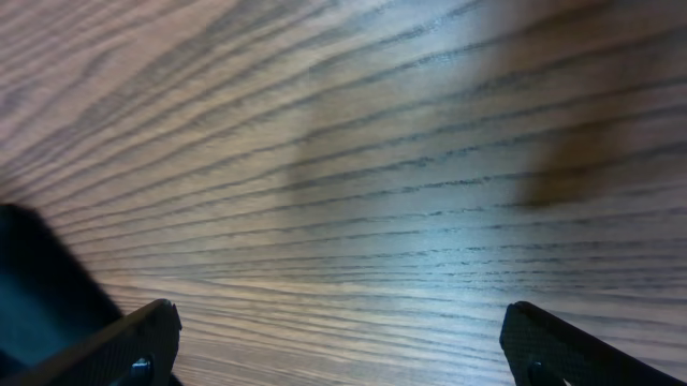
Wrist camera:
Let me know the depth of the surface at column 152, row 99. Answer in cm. Estimated at 14.3 centimeters.
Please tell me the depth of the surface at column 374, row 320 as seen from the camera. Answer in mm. The surface at column 374, row 320 sits about 160 millimeters away.
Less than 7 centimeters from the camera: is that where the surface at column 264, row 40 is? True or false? False
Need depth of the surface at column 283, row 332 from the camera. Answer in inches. Approximately 7.5 inches.
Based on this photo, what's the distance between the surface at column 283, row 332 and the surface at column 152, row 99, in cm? About 13.3 centimeters.
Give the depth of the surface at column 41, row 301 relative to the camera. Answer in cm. About 23.0 centimeters from the camera.
